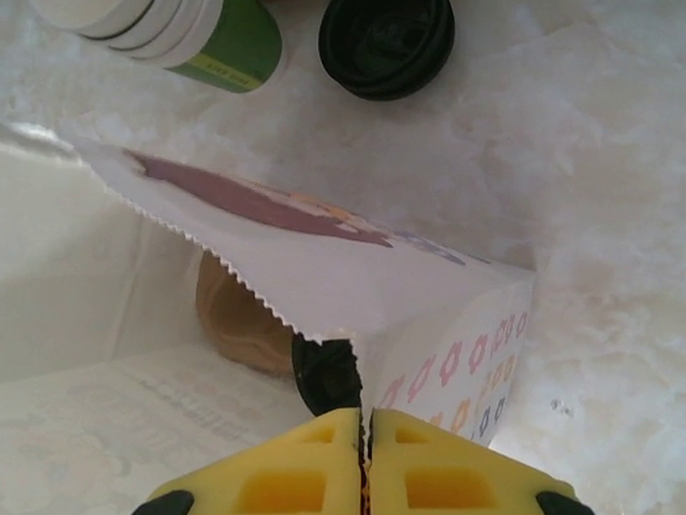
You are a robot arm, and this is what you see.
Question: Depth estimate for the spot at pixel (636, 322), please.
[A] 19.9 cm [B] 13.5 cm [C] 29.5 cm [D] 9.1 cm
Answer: [C]

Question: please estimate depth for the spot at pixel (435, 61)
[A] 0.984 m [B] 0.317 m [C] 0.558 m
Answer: [B]

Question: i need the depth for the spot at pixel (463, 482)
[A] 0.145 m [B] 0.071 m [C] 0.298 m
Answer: [B]

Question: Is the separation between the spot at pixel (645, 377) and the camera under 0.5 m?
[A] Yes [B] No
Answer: [A]

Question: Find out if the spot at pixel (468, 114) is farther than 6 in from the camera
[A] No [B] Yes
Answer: [B]

